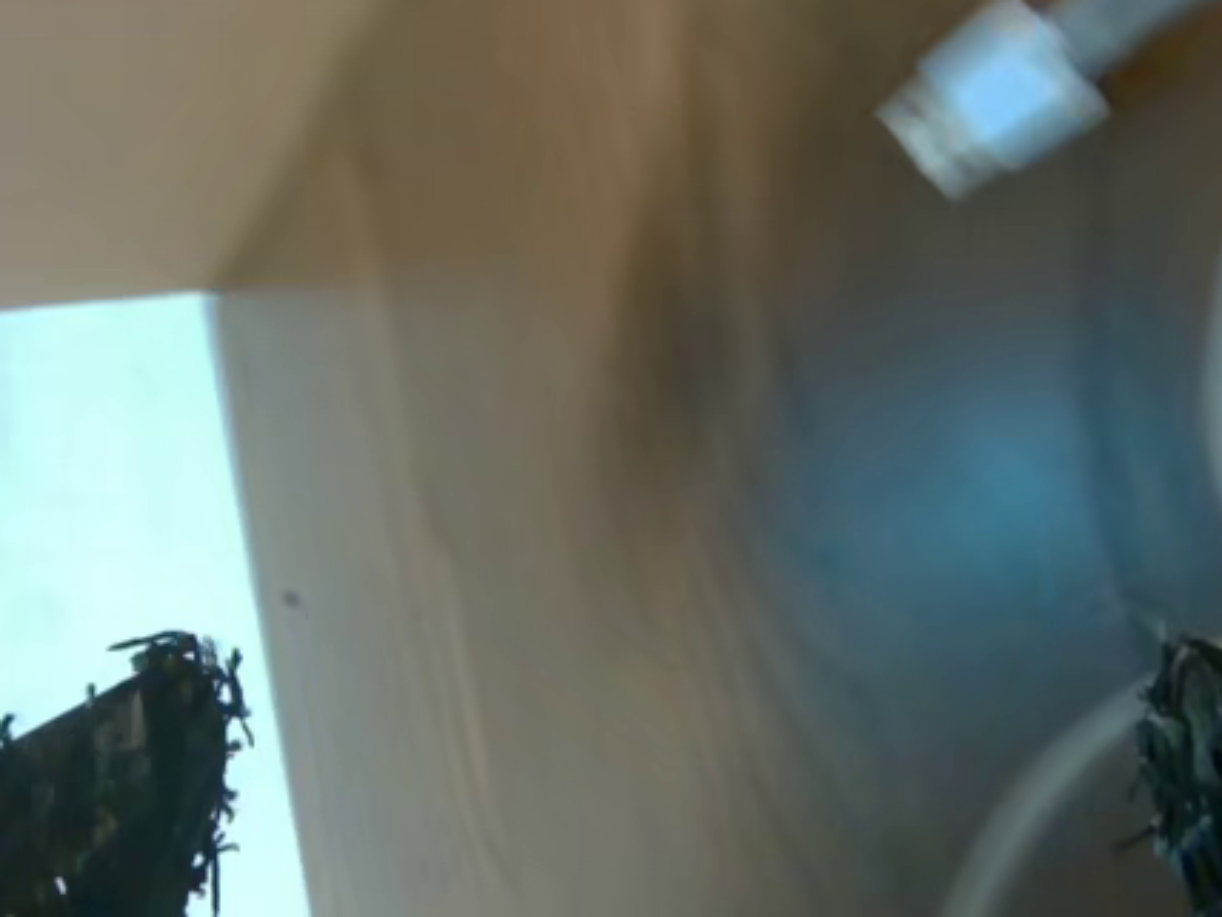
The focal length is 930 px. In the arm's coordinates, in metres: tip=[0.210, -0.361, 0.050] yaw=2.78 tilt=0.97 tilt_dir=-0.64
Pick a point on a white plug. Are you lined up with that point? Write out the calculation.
White plug: pixel (989, 98)
Spot straight below the gripper: (1016, 598)
Error right in the picture ~ -0.010 m
Error up in the picture ~ 0.068 m
Picture right, in the arm's axes = (cos(yaw), sin(yaw)) = (cos(2.78), sin(2.78)) = (-0.935, 0.354)
Picture up, in the arm's axes = (-sin(yaw), cos(yaw)) = (-0.354, -0.935)
Move = error right * picture right + error up * picture up = -0.010 * (-0.935, 0.354) + 0.068 * (-0.354, -0.935) = (-0.015, -0.067) m
Goal = tip + move = (0.210, -0.361) + (-0.015, -0.067) = (0.195, -0.428) m
Length of the move = sqrt((-0.015)**2 + (-0.067)**2) = 0.069 m
Lined up (within 0.02 m)? 0.069 >= 0.02, so no
